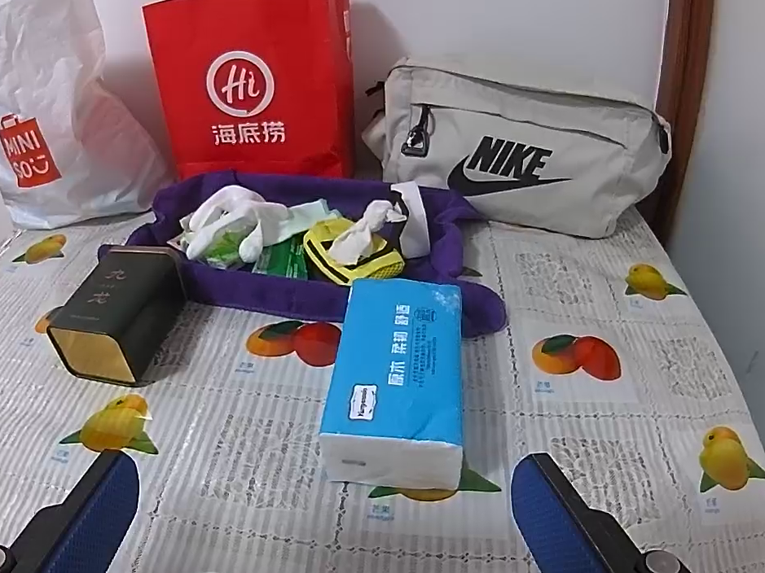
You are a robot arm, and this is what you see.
1. To centre the dark box @ (109, 329) in the frame, would a right or left pan of the camera help?
[a] right [b] left
[b]
2. Which of the blue tissue pack or the green packet @ (281, 260) sits with a smaller gap to the image's lower border?
[a] the blue tissue pack [b] the green packet
[a]
3. Suppose the red paper bag @ (254, 64) gets bumped leftward in the photo. Does that move it toward the centre?
[a] no [b] yes
[a]
